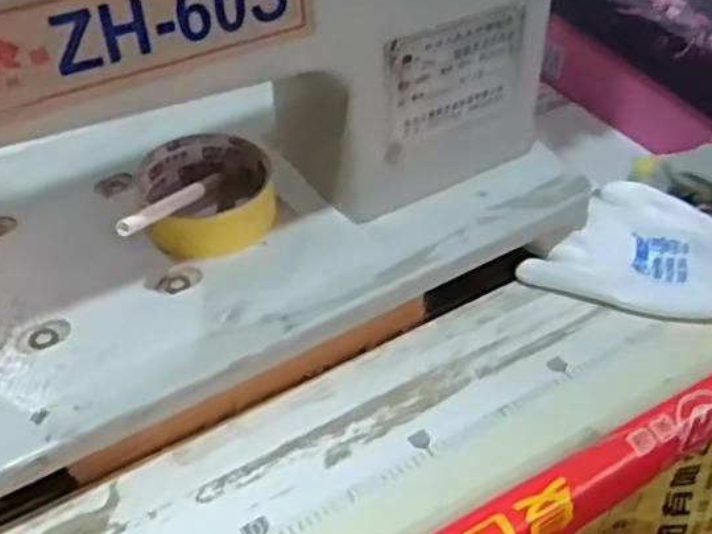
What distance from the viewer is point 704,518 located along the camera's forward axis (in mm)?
625

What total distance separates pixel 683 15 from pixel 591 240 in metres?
0.195

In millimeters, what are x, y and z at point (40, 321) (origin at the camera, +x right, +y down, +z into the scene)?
(-169, 29, 441)

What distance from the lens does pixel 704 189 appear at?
56.6 cm

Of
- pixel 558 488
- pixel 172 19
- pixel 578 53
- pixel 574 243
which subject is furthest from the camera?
pixel 578 53

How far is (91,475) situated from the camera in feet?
1.415

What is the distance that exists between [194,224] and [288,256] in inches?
2.34

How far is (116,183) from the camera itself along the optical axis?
0.518 meters

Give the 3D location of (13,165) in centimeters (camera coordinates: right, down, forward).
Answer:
(-22.3, -6.6, 54.0)

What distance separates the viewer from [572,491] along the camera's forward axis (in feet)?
1.371

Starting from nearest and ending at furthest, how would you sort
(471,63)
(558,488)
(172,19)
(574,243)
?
(172,19)
(558,488)
(471,63)
(574,243)

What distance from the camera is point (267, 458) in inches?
17.32

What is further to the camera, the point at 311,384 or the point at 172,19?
the point at 311,384

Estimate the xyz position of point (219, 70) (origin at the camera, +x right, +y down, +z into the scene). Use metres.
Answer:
(-0.063, -0.091, 0.381)

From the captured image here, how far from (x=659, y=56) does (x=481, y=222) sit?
21.6 centimetres

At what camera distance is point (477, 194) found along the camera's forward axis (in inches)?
20.23

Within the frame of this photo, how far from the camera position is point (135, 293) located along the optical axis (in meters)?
0.453

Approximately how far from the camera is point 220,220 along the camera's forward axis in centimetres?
48.5

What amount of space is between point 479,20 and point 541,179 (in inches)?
4.77

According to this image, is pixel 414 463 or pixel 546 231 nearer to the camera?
pixel 414 463

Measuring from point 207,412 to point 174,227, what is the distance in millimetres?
111

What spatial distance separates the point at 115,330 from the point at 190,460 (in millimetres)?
81

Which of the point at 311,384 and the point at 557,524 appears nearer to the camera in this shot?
the point at 557,524
